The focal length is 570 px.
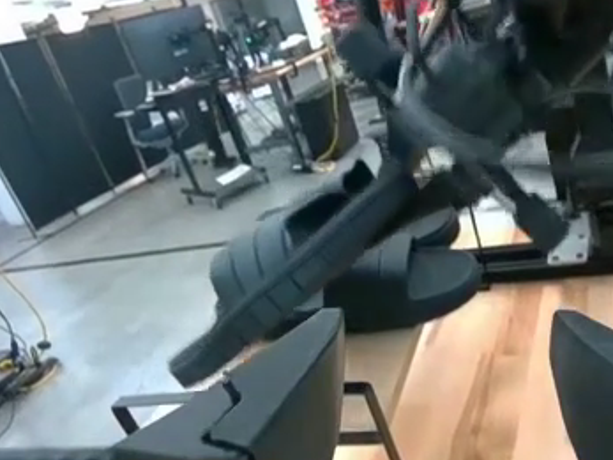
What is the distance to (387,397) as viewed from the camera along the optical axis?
37.6 cm

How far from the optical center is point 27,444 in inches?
98.23

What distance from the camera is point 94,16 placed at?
510.6cm

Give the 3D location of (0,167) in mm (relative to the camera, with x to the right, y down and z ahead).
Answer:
(-2557, -533, 5312)

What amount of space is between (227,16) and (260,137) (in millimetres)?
1048

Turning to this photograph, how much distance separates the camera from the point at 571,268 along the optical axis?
26.72 inches

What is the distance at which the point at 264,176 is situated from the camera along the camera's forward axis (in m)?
4.896

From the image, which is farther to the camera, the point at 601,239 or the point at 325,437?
the point at 601,239

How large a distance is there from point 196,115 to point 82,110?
1.246 meters

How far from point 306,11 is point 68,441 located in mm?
3909

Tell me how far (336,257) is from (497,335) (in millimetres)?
342

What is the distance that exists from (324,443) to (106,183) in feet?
19.256

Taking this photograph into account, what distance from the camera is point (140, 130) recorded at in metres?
5.419

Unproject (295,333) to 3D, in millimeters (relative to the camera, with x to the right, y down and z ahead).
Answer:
(-1, 17, 94)

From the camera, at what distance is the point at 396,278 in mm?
439

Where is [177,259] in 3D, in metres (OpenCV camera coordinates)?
(-0.819, 0.191, 3.914)

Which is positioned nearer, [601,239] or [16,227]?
[601,239]

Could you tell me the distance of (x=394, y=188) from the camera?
0.354 meters

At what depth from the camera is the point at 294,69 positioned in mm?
4648

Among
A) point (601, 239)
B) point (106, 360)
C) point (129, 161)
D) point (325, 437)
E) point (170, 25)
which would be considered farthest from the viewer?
point (129, 161)

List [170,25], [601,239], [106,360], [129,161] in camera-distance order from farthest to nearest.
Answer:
[129,161], [170,25], [106,360], [601,239]

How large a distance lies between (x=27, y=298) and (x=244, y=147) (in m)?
1.934
